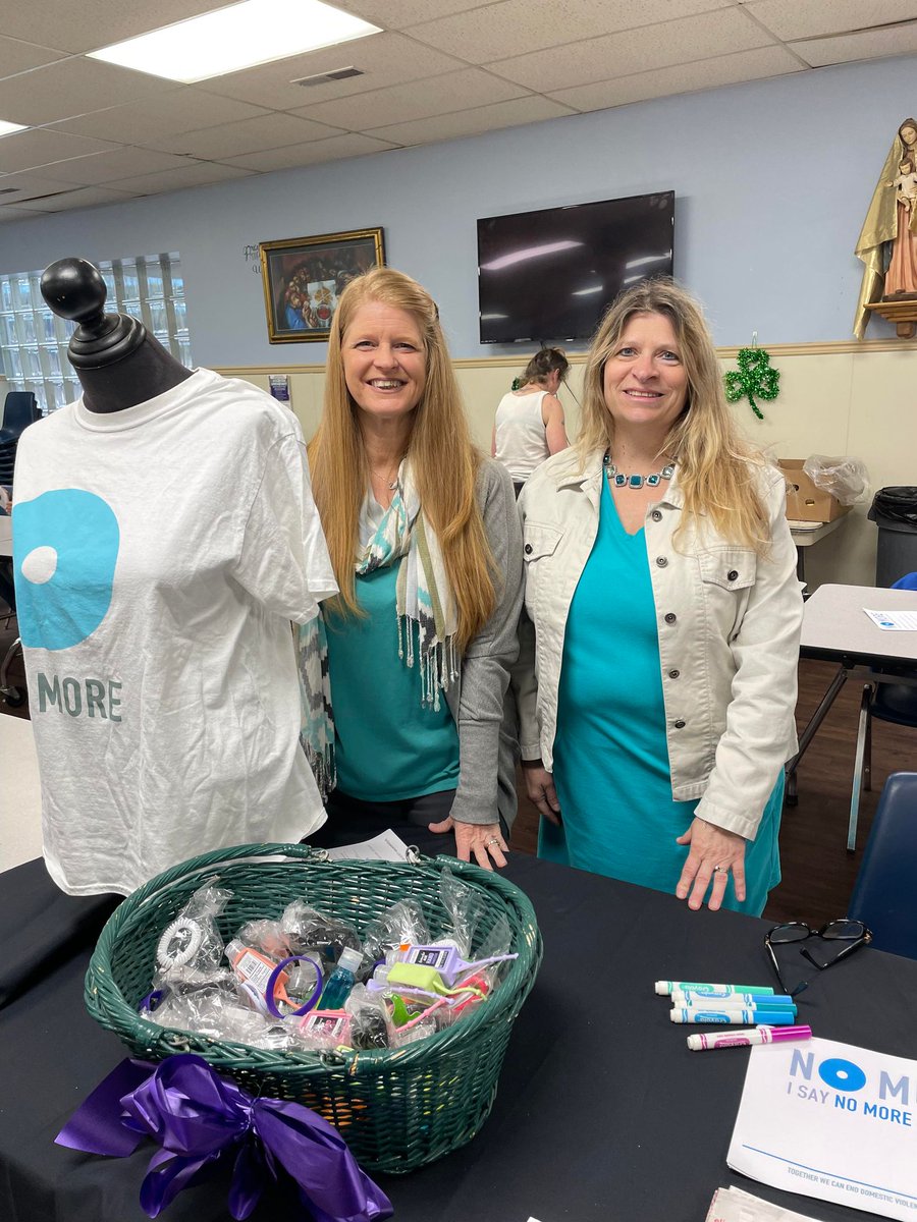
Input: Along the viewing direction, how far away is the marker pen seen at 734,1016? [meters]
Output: 1.274 m
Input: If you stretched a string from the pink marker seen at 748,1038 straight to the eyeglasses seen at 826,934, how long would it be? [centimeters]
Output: 21.1 cm
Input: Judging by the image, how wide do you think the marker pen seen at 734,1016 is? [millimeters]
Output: 17 mm
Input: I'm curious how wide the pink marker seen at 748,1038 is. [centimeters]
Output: 1.5 cm
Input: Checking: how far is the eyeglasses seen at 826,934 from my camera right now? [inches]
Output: 55.3 in
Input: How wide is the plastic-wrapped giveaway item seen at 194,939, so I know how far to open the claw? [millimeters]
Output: 65 mm
